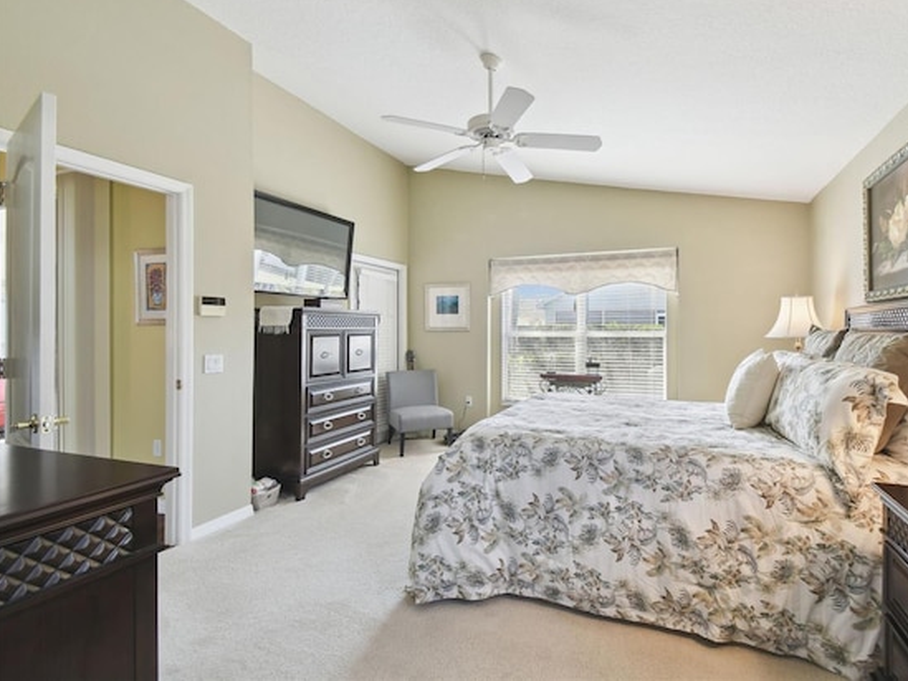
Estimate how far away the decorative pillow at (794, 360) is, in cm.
251.0
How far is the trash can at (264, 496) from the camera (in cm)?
331.1
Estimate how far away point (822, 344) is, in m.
2.740
